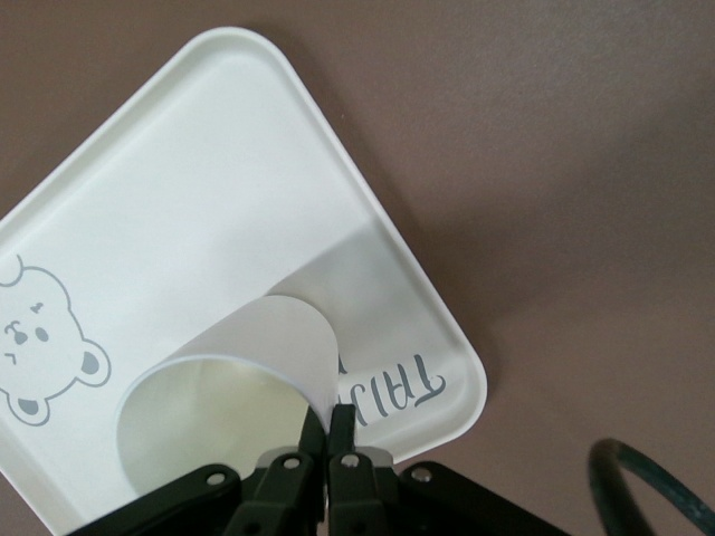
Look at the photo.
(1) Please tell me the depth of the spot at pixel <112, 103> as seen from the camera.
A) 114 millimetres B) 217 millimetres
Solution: B
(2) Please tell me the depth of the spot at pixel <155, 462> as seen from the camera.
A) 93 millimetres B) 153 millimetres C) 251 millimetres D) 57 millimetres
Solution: B
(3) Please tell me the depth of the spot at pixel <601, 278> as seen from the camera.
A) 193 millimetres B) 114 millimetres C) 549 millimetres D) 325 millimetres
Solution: A
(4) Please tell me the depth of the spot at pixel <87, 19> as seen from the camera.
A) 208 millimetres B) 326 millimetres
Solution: A
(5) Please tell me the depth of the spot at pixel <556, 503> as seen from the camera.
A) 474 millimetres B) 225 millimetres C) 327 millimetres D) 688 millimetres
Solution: B
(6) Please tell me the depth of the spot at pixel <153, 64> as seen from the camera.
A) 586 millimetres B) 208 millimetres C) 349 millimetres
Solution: B
